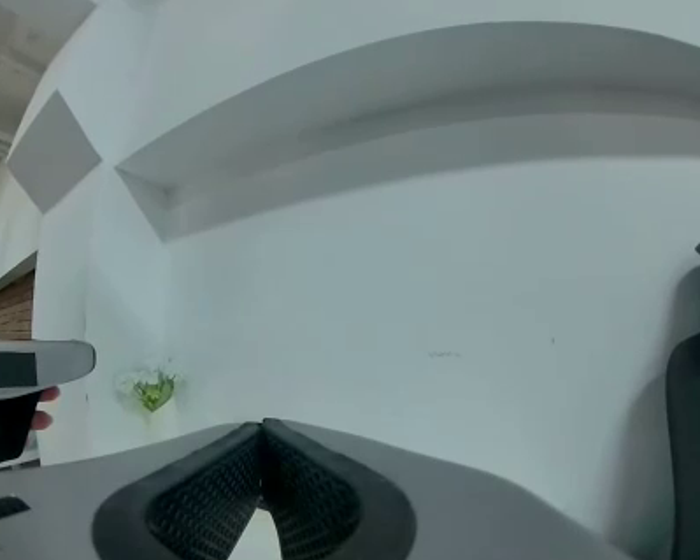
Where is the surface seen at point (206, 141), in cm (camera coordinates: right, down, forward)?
(-26.6, -28.1, 43.7)

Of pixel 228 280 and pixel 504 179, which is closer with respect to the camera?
pixel 504 179

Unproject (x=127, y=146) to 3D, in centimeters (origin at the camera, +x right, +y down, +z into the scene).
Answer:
(-45.0, -30.0, 40.0)

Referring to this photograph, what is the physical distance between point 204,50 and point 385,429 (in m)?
0.784

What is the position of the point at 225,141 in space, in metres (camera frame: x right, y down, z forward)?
(-0.232, -0.282, 0.454)

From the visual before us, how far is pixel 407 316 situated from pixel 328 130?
376 millimetres

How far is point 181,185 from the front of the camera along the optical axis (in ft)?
1.790

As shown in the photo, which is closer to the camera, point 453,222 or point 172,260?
point 453,222

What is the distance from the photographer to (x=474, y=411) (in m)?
0.381

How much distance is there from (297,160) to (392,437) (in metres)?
0.521

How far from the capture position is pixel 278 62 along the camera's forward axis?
34.5 cm

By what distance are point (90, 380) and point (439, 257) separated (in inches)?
25.19

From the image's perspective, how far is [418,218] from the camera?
0.442 metres

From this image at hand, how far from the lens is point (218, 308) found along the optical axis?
47.8 cm

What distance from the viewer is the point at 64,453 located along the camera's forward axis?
11.41 inches

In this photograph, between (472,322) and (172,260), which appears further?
(172,260)

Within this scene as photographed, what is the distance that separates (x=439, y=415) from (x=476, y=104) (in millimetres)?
533

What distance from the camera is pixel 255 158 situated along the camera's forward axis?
515 millimetres

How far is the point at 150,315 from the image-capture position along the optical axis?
46.1 centimetres

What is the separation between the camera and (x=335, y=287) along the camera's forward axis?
447mm

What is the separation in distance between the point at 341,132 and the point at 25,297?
164.3cm
